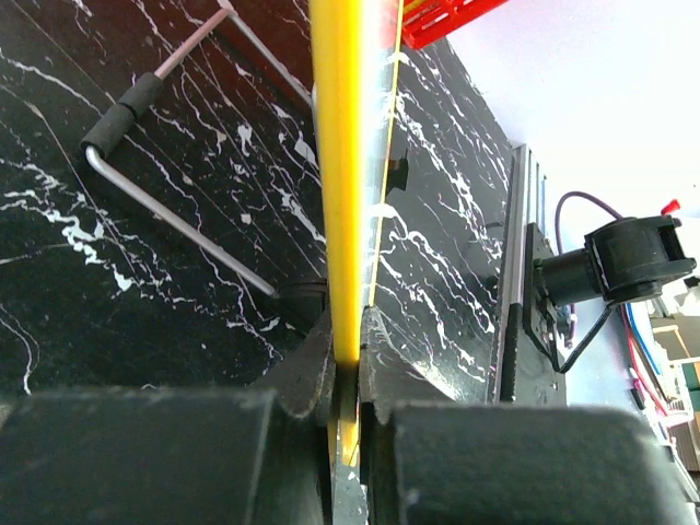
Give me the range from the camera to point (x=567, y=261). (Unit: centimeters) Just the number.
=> 51.1
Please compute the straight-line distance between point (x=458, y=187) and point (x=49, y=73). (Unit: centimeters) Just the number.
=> 37.6
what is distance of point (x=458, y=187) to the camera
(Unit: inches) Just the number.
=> 18.3
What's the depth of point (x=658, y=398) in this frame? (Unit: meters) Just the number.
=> 0.884
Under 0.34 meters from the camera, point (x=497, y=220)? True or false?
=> False
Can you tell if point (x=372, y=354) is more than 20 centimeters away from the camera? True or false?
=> False
